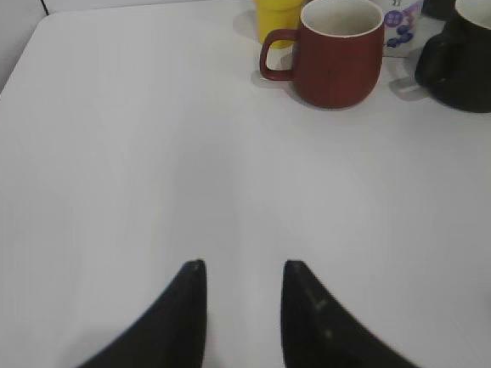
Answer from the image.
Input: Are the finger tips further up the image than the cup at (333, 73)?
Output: No
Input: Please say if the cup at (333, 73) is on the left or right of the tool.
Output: Right
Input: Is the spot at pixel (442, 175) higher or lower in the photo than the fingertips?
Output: Higher
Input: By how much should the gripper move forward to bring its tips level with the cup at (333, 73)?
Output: Around 296 mm
